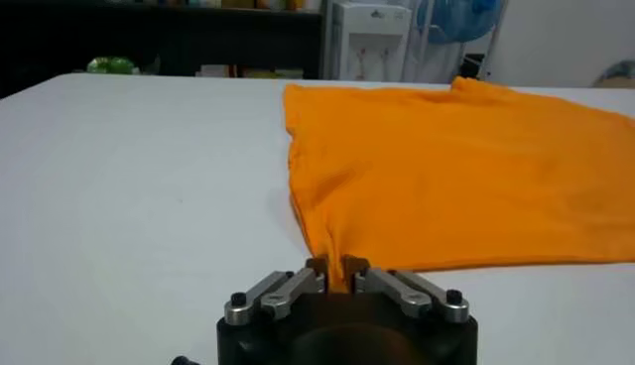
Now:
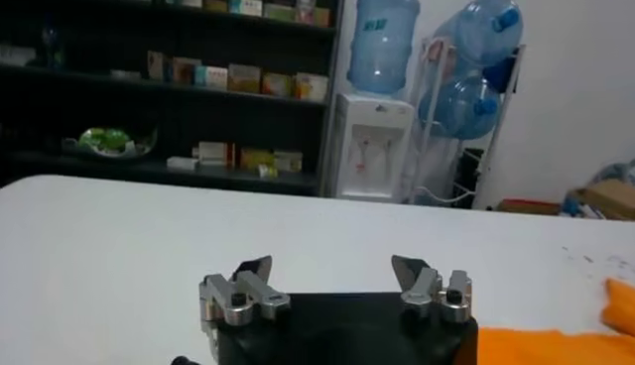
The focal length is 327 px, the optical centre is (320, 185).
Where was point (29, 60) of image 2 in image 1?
out of view
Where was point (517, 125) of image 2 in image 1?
[521, 26]
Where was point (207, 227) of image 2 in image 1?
[219, 99]
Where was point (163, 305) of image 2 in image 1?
[193, 137]
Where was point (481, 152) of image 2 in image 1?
[482, 56]
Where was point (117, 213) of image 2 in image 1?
[144, 94]
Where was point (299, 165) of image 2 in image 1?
hidden
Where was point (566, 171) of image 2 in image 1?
[570, 73]
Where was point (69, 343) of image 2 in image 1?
[133, 153]
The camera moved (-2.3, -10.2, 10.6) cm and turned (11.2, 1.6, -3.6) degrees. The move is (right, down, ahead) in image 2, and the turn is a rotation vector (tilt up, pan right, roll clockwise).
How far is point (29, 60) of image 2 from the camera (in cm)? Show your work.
Same point in image 1: out of view, so can't triangulate
Estimated depth ~ 139.9 cm
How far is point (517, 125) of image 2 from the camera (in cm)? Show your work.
Same point in image 1: (521, 26)
Lens distortion: small
Without the rotation = (521, 26) rotated by (-11.2, -1.6, 3.6) degrees = (503, 112)
Shift in x = 503 - 517 = -14 px
Pixels from centre = 503 - 320 = 183 px
Depth = (focal length * move right - pixels from centre * move ahead) / shift = (327 * (-2.3) - 183 * 10.6) / (-14) = (-752.1 - 1939.8) / (-14) = -2691.9 / (-14) = 192.3 cm
